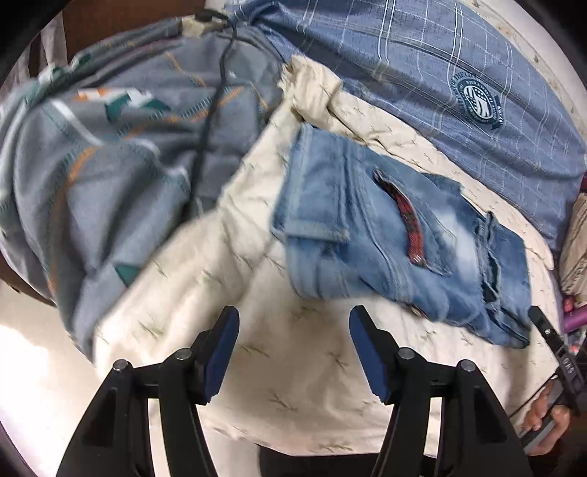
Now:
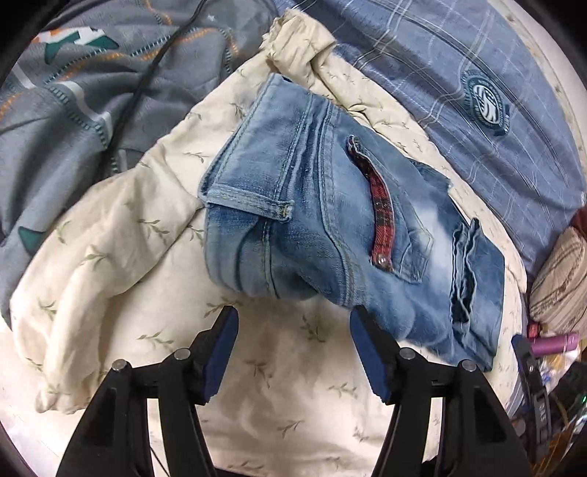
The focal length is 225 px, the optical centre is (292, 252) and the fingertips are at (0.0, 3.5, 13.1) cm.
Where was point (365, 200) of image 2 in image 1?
[396, 216]
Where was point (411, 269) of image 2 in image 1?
[441, 264]
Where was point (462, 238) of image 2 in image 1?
[481, 231]
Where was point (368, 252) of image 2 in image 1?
[406, 255]
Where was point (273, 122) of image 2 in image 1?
[317, 167]
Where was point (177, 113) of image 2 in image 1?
[231, 164]
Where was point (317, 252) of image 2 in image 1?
[371, 260]
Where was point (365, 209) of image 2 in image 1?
[398, 223]
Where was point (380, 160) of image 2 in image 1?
[401, 181]
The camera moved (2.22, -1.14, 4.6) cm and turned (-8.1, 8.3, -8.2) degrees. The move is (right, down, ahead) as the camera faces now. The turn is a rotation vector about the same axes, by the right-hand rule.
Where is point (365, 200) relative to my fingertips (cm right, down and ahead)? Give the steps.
Match in image 1: (396, 216)
Lens distortion: small
With the camera's turn undone = (396, 216) rotated by (8.1, -8.3, 8.2) degrees = (367, 198)
Shift in x = 367 - 365 = 2 px, too small to triangulate
Depth by eye ≈ 15.8 cm
Right of the camera ≈ 5.5 cm
Down from the camera ≈ -3.8 cm
Offset = (right, down, depth) - fingertips = (5.5, -3.8, 15.8) - (0.0, 3.5, 13.1) = (5.5, -7.3, 2.7) cm
Between the fingers? no
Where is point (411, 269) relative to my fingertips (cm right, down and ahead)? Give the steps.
Match in image 1: (441, 264)
Lens distortion: too large to triangulate
Depth by eye ≈ 17.9 cm
Right of the camera ≈ 10.6 cm
Down from the camera ≈ 1.5 cm
Offset = (right, down, depth) - fingertips = (10.6, 1.5, 17.9) - (0.0, 3.5, 13.1) = (10.6, -2.0, 4.8) cm
Between the fingers? no
